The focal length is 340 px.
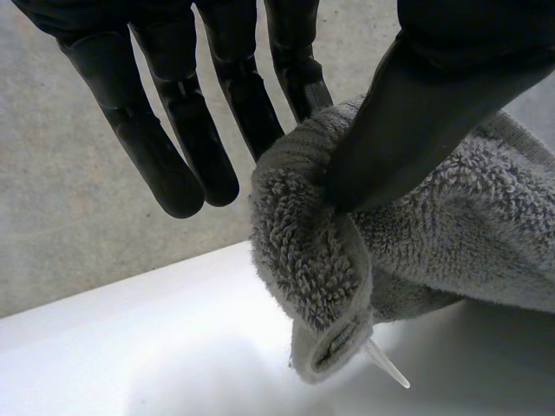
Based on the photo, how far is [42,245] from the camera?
55.8 centimetres

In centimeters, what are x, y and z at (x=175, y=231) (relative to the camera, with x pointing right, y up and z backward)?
(-19.0, -3.9, -63.1)

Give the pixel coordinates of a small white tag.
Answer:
(386,363)

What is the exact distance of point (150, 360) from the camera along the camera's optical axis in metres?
0.331

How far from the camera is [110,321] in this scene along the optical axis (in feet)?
1.453

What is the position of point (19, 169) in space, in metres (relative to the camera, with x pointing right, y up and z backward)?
(-0.412, 0.066, -0.536)

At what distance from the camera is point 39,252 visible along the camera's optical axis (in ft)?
1.830

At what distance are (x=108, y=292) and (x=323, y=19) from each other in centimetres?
65.4

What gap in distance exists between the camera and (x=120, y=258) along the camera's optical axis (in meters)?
0.602

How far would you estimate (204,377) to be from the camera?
11.24 inches

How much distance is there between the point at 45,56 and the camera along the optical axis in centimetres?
53.2

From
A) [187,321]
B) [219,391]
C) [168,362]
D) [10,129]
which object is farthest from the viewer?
[10,129]

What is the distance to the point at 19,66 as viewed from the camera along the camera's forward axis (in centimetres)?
52.2

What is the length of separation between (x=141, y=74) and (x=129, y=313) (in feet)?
1.298

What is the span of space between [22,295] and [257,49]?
1.950ft

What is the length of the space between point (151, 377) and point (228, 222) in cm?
38.2

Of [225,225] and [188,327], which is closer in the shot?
[188,327]

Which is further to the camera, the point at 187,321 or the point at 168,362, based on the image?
the point at 187,321
